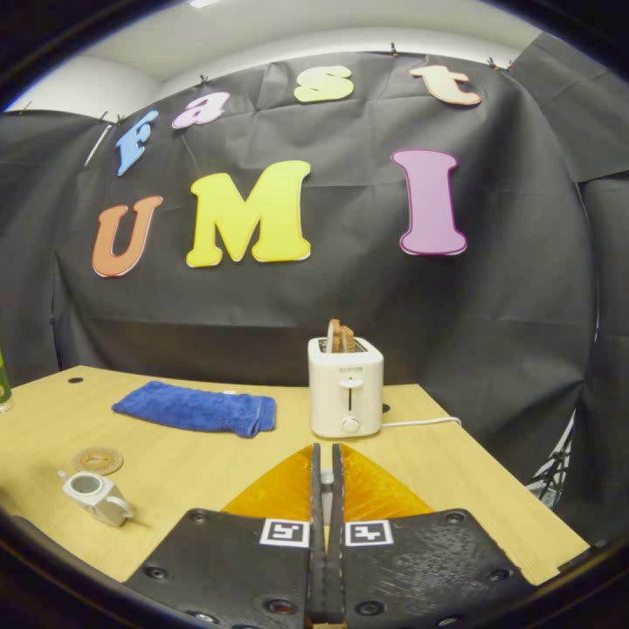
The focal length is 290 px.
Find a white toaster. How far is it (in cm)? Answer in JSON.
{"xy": [346, 374], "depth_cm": 42.9}
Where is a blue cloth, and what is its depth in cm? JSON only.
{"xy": [178, 407], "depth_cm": 52.0}
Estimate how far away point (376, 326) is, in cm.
65.2
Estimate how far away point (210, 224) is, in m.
0.663
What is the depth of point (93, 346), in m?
0.800
